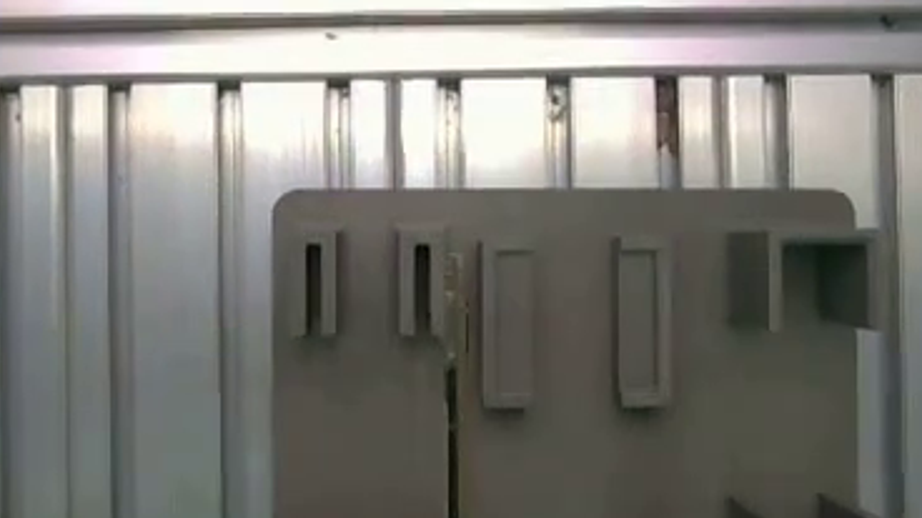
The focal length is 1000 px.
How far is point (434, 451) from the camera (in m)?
0.349
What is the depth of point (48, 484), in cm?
35.5
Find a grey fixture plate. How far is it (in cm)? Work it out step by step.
Position in the image: (657, 394)
Opposite edges: (276, 439), (855, 439)
Size in pixels = 855 − 276 = 579 px
Real size ≈ 20.5 cm
Depth = focal length × real size / size in pixels = 1000 × 20.5 / 579 = 35.4 cm
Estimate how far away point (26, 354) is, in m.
0.357
